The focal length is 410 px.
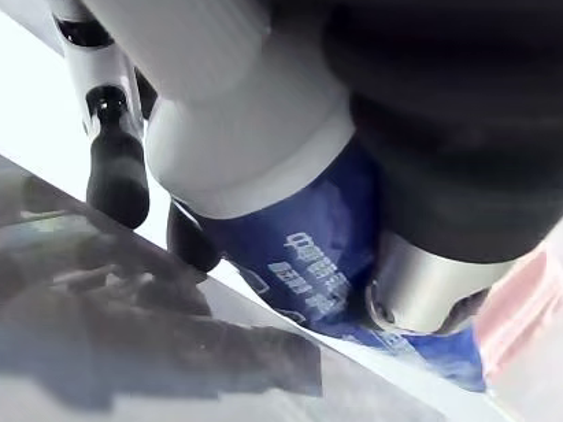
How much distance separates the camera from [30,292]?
9.2 cm

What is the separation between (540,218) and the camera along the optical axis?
76mm

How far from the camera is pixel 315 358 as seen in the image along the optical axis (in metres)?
0.151

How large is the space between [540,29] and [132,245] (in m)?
0.092

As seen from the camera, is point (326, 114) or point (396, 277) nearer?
point (326, 114)

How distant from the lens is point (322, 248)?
8.2 cm

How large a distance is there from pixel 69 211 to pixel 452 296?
9.1 centimetres

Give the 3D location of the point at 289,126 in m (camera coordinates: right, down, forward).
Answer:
(0.001, -0.014, 0.066)

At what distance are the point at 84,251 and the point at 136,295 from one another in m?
0.016

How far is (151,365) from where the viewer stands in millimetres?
110

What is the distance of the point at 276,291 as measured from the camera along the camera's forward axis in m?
0.093

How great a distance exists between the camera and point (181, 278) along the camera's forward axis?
0.107 metres

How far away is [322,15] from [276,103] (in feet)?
0.046

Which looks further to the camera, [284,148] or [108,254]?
[108,254]

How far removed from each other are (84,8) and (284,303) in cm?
9.8

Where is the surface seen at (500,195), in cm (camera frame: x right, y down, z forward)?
(3.2, -0.2, 6.1)

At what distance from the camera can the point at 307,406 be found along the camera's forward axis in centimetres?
15.0

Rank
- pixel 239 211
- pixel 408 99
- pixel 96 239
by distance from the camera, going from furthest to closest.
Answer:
pixel 96 239
pixel 239 211
pixel 408 99

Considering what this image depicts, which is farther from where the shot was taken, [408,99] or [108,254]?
[108,254]

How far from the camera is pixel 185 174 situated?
7.2 cm

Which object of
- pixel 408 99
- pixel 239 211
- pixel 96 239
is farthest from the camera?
pixel 96 239

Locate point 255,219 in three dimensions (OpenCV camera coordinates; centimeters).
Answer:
(-0.5, 0.2, 7.7)

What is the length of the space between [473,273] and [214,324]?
63 mm
